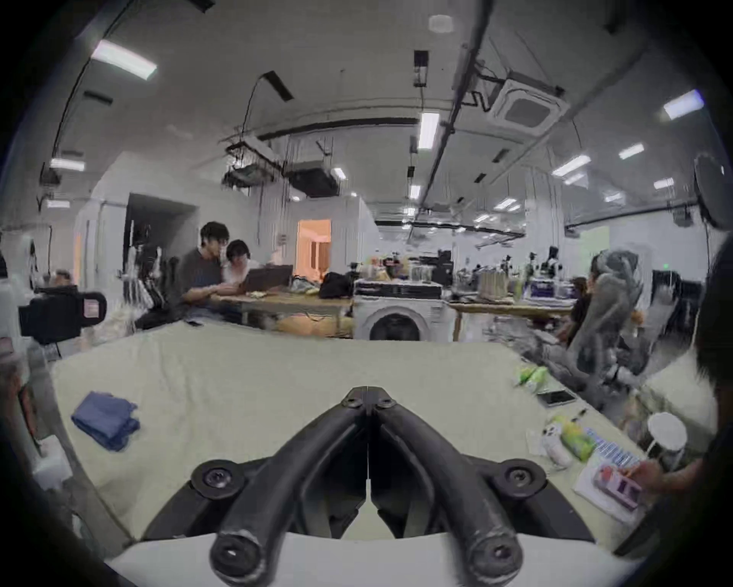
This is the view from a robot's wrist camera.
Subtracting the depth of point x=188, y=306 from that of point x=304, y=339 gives -0.7 feet.
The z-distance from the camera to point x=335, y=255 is 20.7 feet.
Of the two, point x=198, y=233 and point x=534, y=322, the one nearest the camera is point x=534, y=322.
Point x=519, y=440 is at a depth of 1.1 feet.
